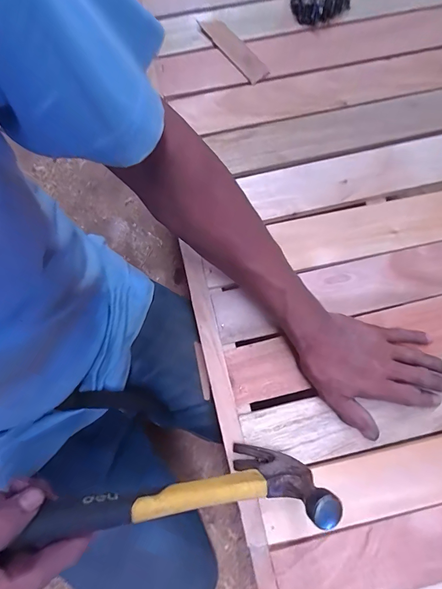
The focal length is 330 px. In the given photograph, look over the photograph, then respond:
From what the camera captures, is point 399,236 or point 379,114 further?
point 379,114

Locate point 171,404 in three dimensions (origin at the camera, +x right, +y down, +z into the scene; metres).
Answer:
(-0.079, 0.174, 0.517)

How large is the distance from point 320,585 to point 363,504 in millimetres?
99

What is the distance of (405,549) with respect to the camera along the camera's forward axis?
1.181 ft

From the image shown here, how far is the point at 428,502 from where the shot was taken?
1.224ft

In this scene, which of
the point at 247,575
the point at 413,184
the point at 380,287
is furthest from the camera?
the point at 247,575

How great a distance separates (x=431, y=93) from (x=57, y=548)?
742mm

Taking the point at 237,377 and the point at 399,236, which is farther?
the point at 399,236

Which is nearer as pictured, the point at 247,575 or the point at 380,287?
the point at 380,287

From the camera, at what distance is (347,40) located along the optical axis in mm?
567

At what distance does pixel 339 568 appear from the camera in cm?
35.7

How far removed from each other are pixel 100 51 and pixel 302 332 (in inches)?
11.72

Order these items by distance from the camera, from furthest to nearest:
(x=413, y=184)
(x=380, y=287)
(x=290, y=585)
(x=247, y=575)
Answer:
(x=247, y=575) > (x=413, y=184) > (x=380, y=287) > (x=290, y=585)

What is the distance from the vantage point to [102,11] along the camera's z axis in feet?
0.73

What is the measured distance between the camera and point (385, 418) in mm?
395

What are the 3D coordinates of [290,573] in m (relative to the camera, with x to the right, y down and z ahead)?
(0.078, 0.313, 0.357)

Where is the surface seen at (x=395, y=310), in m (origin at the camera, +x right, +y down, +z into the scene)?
(0.228, 0.023, 0.434)

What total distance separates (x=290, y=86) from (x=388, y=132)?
0.16m

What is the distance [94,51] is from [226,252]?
18.8 cm

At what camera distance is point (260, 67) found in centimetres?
54.9

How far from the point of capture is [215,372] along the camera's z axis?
41.6 cm

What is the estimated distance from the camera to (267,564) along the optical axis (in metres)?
0.36

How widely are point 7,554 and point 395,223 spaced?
554 mm
